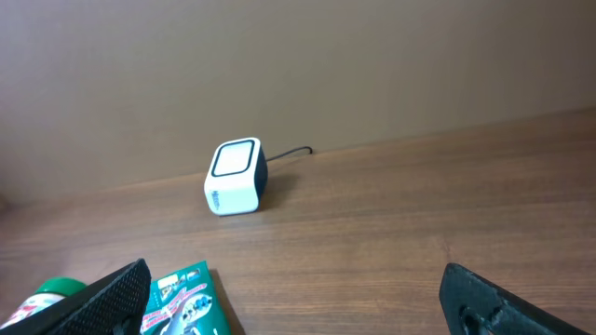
The small jar: how do the jaws need to move on all three axes to get there?
(1) left by 267 mm, down by 194 mm, forward by 178 mm
(2) left by 267 mm, up by 194 mm, forward by 178 mm
(3) right by 267 mm, down by 194 mm, forward by 178 mm
(4) right by 267 mm, up by 194 mm, forward by 178 mm
-> 1
Left or right: where is the white barcode scanner relative to the jaws?
(1) right
(2) left
-> 2
How much reach is still needed along the approach axis to get level with the white barcode scanner?
(1) 203 mm
(2) 63 mm
(3) 113 mm
(4) 364 mm
-> 4
